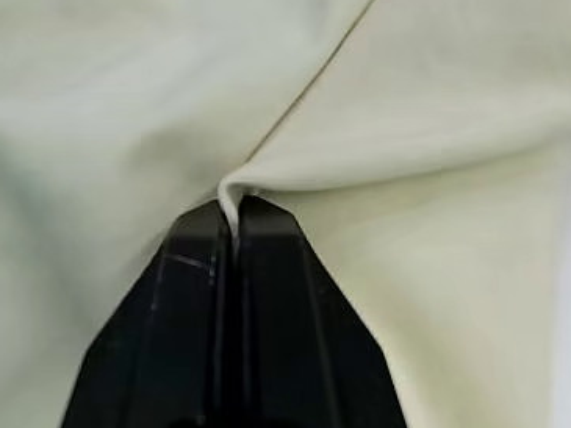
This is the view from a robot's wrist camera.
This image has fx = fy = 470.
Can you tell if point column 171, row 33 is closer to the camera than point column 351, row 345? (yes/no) no
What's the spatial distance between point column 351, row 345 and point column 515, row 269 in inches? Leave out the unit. 2
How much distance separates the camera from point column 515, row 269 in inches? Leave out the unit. 4
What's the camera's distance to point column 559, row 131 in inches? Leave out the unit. 4
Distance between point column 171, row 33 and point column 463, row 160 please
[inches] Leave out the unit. 3
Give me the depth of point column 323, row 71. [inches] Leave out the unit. 4
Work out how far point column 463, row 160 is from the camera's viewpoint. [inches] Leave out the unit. 4
